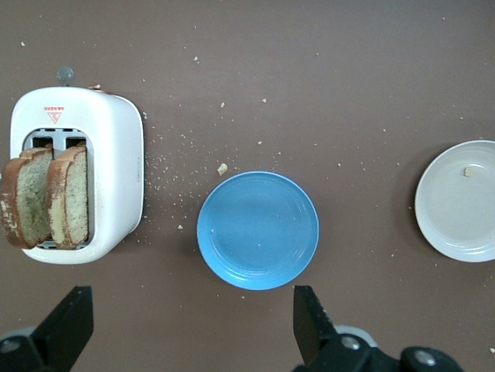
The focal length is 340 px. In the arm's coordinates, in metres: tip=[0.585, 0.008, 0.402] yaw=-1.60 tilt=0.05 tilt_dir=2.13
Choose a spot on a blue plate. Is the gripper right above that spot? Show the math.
Blue plate: pixel (258, 221)
Going straight down, the gripper lands at: (219, 173)
Error right in the picture ≈ 0.065 m
Error up in the picture ≈ -0.081 m
Picture right, in the arm's axes = (cos(yaw), sin(yaw)) = (cos(-1.60), sin(-1.60)) = (-0.029, -1.000)
Picture up, in the arm's axes = (-sin(yaw), cos(yaw)) = (1.000, -0.029)
Move = error right · picture right + error up · picture up = 0.065 · (-0.029, -1.000) + (-0.081) · (1.000, -0.029) = (-0.083, -0.063) m
Goal = tip + move = (0.585, 0.008) + (-0.083, -0.063) = (0.502, -0.055) m
Distance to move = √((-0.083)² + (-0.063)²) = 0.104 m
Lined up (within 0.02 m)? 0.104 ≥ 0.02, so no
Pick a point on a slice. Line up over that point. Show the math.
Slice: pixel (21, 197)
Going straight down, the gripper lands at: (219, 173)
Error right in the picture ≈ -0.199 m
Error up in the picture ≈ 0.008 m (measured in the arm's xy plane; from this camera angle, the point appears below the landing spot)
Picture right, in the arm's axes = (cos(yaw), sin(yaw)) = (cos(-1.60), sin(-1.60)) = (-0.029, -1.000)
Picture up, in the arm's axes = (-sin(yaw), cos(yaw)) = (1.000, -0.029)
Move = error right · picture right + error up · picture up = -0.199 · (-0.029, -1.000) + 0.008 · (1.000, -0.029) = (0.014, 0.199) m
Goal = tip + move = (0.585, 0.008) + (0.014, 0.199) = (0.599, 0.207) m
Distance to move = √(0.014² + 0.199²) = 0.199 m
Lined up already (within 0.02 m)? 0.199 ≥ 0.02, so no
